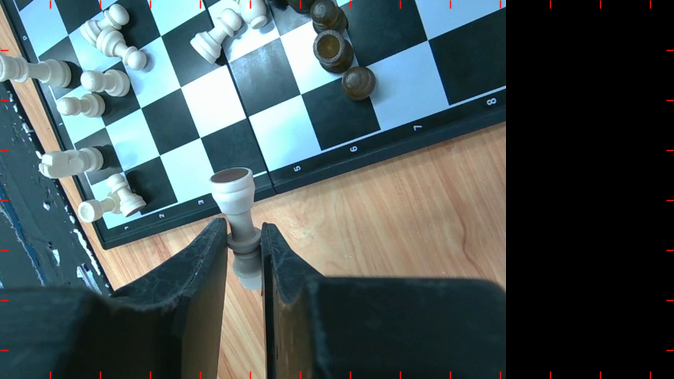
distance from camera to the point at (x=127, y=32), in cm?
roughly 20 cm
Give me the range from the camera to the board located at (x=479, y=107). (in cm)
roughly 15 cm
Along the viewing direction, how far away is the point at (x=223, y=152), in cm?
roughly 20 cm
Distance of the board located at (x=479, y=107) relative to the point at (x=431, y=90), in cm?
roughly 2 cm
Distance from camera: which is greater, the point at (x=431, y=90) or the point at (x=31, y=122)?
the point at (x=31, y=122)
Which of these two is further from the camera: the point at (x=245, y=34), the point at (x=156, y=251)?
the point at (x=156, y=251)
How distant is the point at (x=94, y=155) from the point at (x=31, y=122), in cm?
roughly 9 cm
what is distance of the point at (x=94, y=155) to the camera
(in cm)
roughly 23 cm
